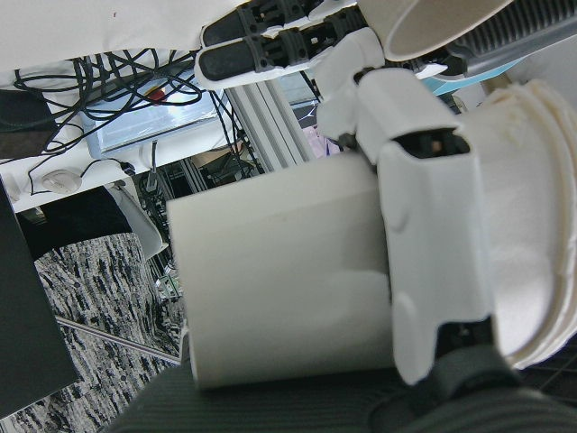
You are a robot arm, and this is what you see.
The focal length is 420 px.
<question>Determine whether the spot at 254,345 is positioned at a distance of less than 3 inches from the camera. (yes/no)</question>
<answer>No</answer>
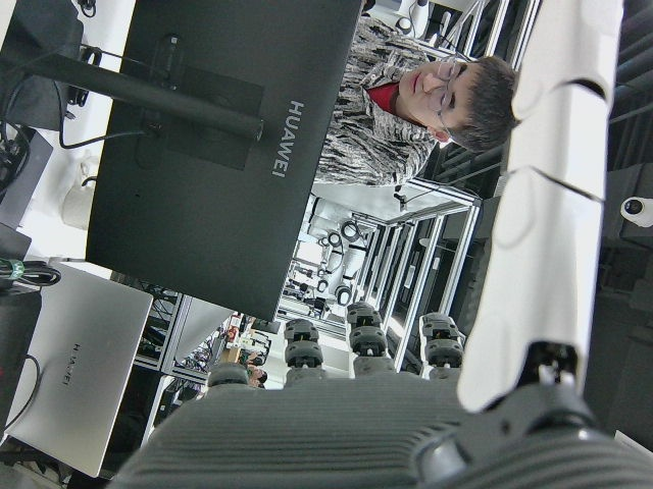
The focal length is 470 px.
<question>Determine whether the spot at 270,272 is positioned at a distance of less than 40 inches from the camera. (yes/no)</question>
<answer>Yes</answer>
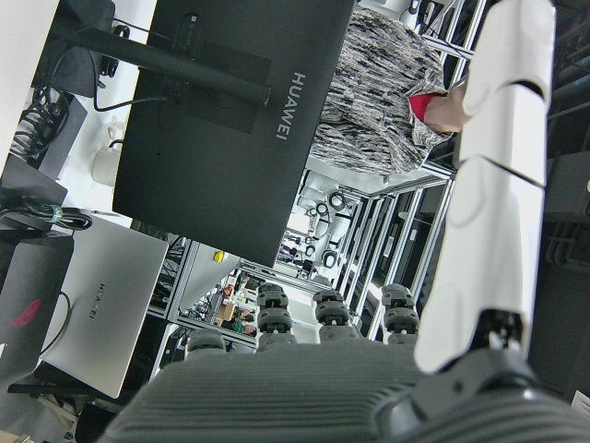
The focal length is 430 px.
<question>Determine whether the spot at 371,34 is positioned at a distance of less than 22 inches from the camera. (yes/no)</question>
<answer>No</answer>
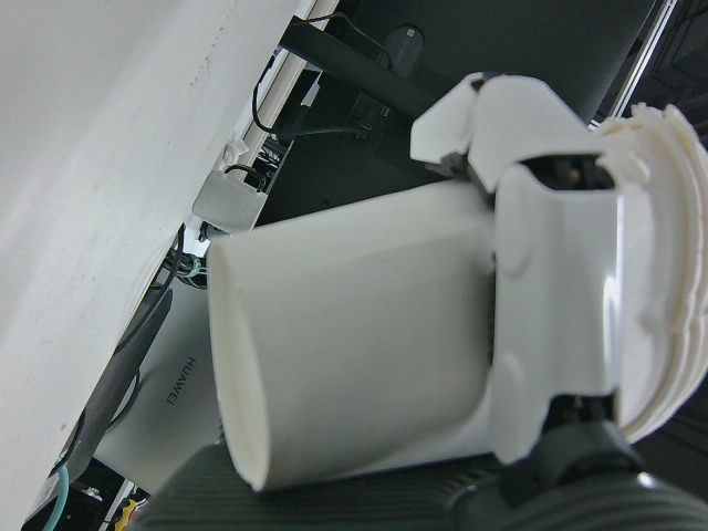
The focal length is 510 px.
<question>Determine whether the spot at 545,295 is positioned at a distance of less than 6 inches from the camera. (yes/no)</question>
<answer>Yes</answer>
